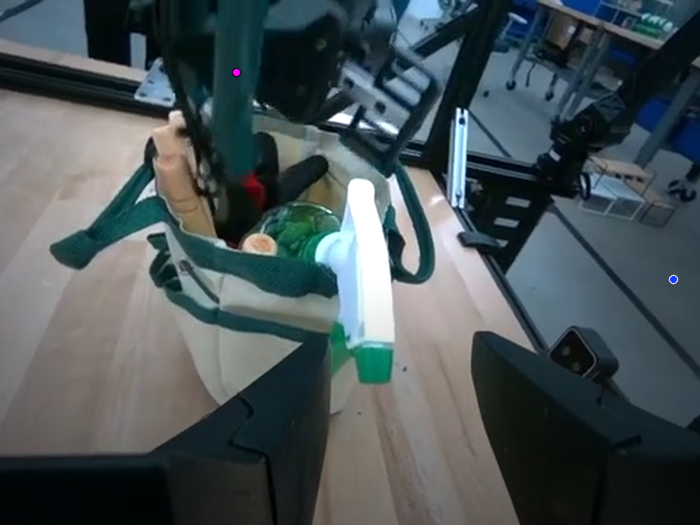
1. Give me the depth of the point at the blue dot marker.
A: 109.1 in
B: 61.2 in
A: 109.1 in
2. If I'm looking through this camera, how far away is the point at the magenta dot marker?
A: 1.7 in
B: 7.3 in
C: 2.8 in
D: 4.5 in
B: 7.3 in
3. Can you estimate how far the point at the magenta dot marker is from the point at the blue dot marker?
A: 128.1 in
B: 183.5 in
A: 128.1 in
